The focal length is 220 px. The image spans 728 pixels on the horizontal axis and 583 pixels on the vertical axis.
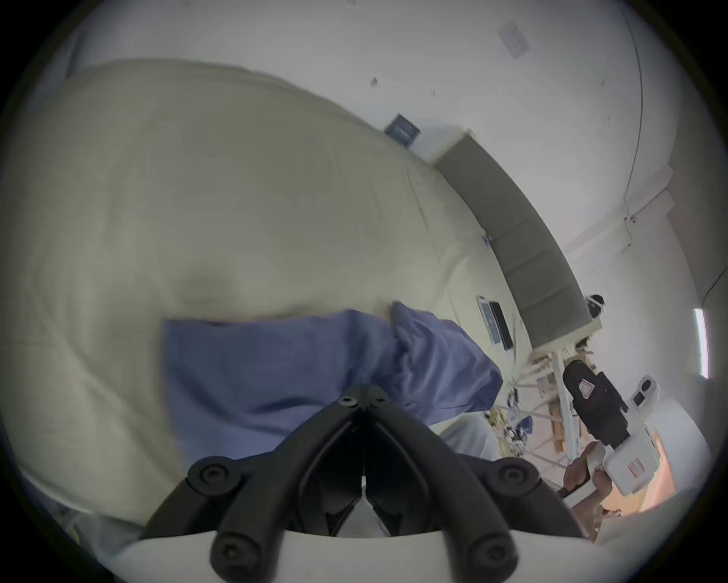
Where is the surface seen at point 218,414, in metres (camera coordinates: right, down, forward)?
(-0.121, 0.101, 0.133)

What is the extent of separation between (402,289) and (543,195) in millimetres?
1671

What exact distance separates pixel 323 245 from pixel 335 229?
0.156ft

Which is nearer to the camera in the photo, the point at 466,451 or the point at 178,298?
the point at 178,298

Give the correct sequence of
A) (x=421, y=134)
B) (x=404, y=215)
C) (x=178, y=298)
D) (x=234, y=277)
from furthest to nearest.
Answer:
(x=421, y=134), (x=404, y=215), (x=234, y=277), (x=178, y=298)

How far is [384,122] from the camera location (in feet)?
2.939

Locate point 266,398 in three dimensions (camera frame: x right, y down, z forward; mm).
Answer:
(-85, 93, 162)

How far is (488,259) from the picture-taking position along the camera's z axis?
0.799 meters

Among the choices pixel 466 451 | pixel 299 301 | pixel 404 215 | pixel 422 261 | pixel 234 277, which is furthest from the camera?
pixel 404 215

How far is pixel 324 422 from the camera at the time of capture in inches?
2.83

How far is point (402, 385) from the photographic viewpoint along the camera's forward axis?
0.726ft

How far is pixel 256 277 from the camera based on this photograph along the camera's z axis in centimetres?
21.8

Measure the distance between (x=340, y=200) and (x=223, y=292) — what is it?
280 millimetres

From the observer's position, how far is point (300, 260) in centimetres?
26.6

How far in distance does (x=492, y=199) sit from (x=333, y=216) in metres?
0.894

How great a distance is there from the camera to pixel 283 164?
0.334 m

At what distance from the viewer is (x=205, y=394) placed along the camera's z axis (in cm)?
13.2

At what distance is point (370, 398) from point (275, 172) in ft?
1.204

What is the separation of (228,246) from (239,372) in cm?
13.9

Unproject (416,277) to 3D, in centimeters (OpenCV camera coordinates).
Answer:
(10.5, -2.9, 42.1)

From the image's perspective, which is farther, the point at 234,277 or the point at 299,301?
the point at 299,301

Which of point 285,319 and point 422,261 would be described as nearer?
point 285,319

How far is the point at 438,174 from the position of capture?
110.3 centimetres
